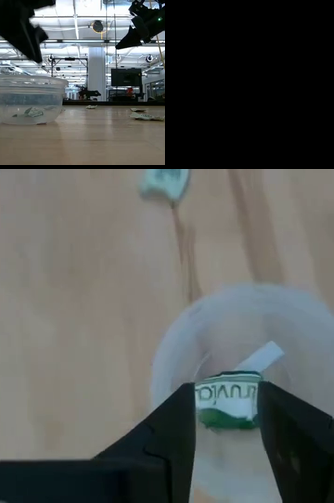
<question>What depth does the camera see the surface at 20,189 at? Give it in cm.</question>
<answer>approximately 24.1cm</answer>
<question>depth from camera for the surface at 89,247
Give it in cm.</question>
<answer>approximately 22.4cm</answer>
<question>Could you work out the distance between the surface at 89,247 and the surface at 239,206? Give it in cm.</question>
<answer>approximately 11.5cm</answer>
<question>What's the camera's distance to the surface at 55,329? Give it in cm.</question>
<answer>approximately 21.2cm</answer>
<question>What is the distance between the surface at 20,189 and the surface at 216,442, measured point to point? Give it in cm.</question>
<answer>approximately 23.5cm</answer>
